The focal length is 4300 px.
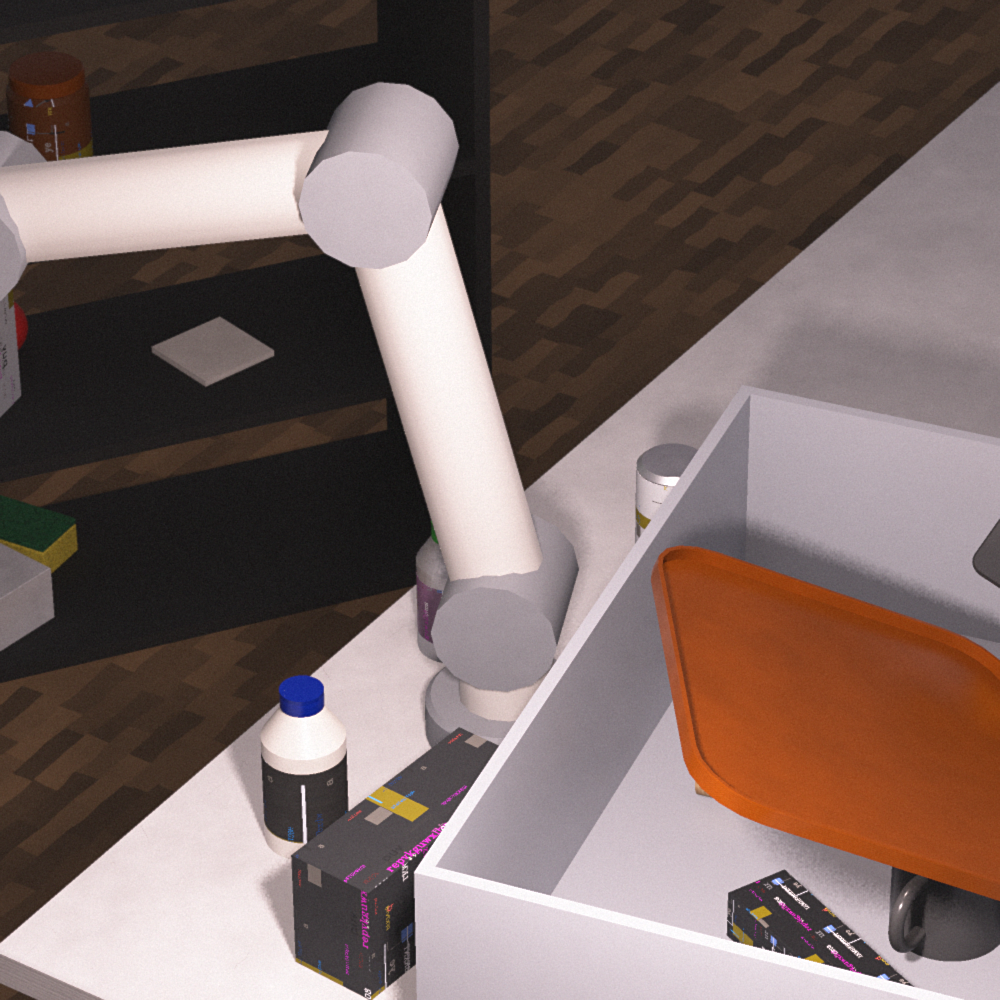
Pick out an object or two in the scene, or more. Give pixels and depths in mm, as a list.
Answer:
- bottle [302,767]: 2856 mm

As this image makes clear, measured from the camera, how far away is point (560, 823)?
2.85 meters

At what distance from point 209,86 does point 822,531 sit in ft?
4.02

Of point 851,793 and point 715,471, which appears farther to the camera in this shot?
point 715,471

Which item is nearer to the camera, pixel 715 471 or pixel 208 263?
pixel 715 471

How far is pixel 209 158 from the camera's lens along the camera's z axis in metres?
2.81

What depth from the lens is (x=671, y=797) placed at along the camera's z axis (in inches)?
116.18

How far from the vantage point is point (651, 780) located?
2967 millimetres

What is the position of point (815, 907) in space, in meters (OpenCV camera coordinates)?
(0.205, 0.265, 2.792)

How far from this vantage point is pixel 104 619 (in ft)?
13.72

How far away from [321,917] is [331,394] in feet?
4.52

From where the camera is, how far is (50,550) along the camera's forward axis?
4.23 metres

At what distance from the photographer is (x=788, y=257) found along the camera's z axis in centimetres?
478.2

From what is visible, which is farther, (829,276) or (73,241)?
(829,276)

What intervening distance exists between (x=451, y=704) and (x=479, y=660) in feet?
0.23

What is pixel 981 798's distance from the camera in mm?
2732

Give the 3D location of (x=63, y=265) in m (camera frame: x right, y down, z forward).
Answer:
(-0.485, -0.261, 4.776)

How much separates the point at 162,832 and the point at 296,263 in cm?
145.2
